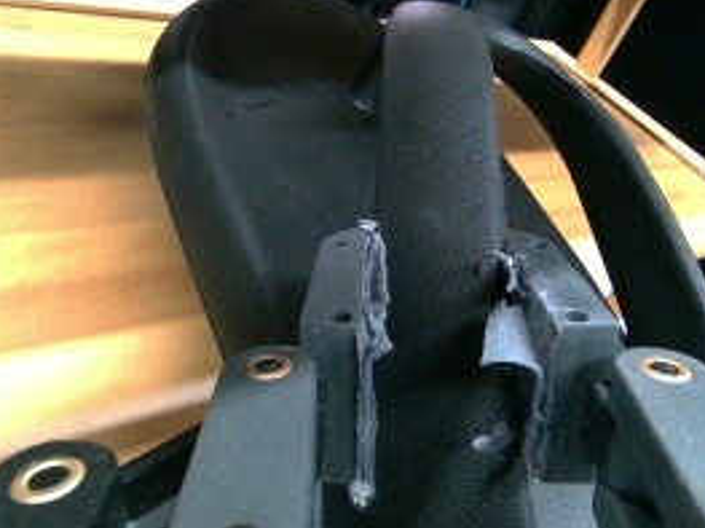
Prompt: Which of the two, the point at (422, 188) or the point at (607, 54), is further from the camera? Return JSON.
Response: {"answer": "point at (607, 54)"}

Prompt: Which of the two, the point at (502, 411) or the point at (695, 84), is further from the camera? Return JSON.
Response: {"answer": "point at (695, 84)"}

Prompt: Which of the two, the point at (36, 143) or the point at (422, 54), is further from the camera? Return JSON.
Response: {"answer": "point at (36, 143)"}

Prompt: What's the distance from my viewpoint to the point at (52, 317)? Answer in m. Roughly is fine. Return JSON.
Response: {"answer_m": 0.15}

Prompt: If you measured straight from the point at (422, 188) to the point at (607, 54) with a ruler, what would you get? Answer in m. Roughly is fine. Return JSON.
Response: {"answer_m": 0.38}

